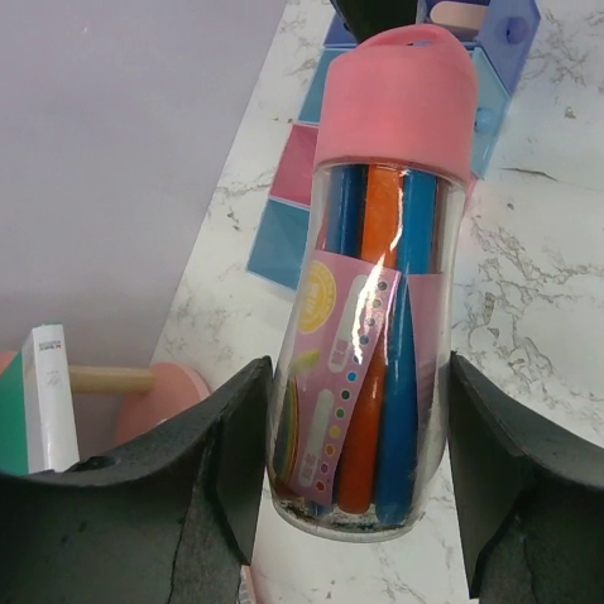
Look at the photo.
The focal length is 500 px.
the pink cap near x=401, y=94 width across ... 39 mm
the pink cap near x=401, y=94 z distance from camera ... 117 mm
